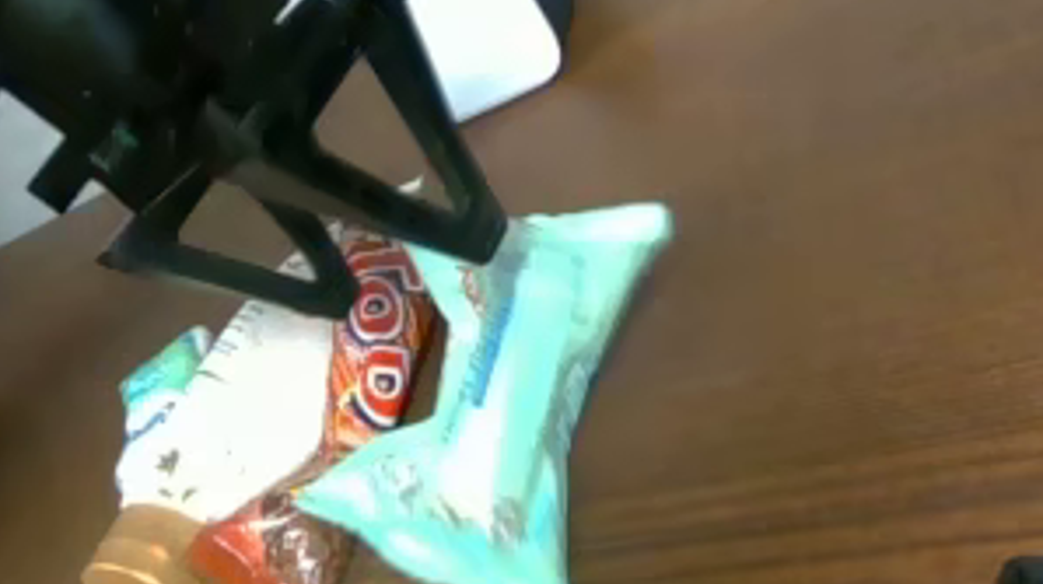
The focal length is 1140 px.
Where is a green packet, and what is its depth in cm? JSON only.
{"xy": [449, 494], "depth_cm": 30.6}
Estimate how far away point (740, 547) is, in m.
0.289
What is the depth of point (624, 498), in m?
0.324
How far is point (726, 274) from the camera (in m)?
0.366
